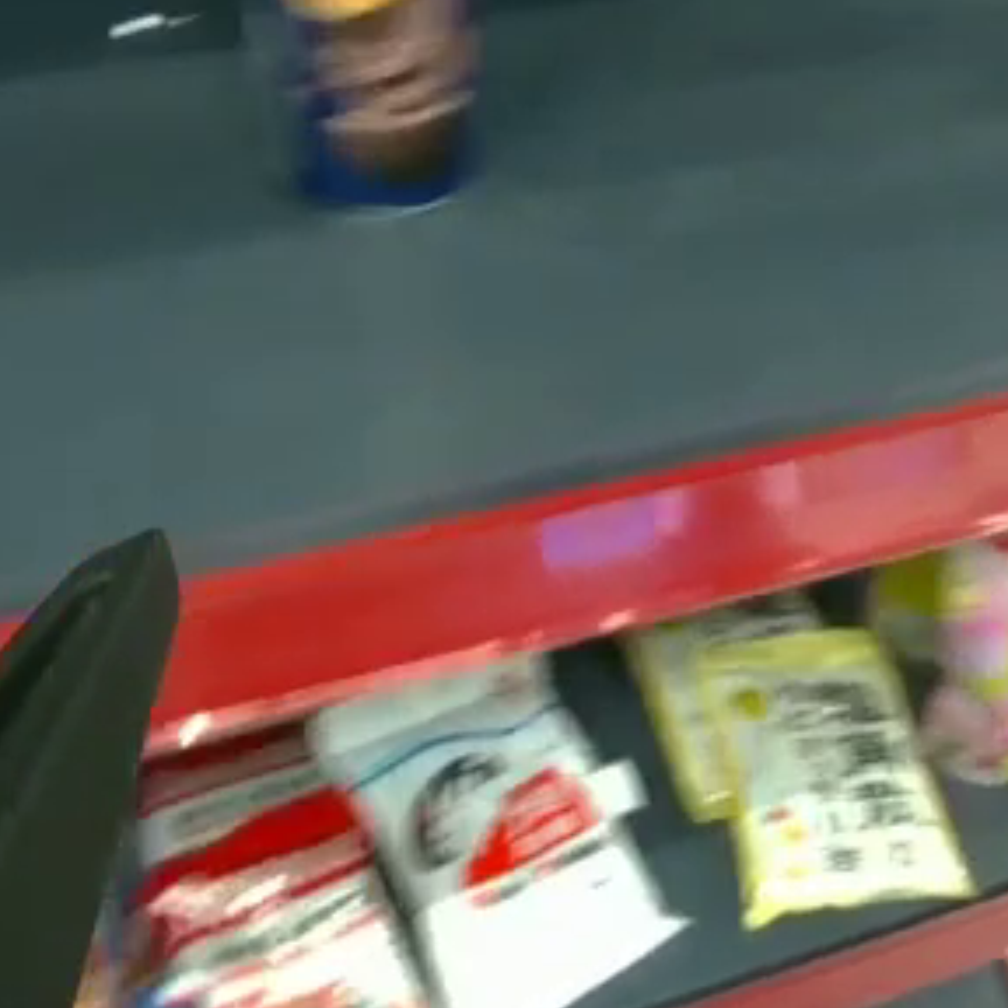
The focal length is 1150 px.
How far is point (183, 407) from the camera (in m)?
0.314
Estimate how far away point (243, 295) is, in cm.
34.9
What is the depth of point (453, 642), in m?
0.296
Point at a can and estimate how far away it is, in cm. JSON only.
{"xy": [383, 50], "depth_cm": 33.4}
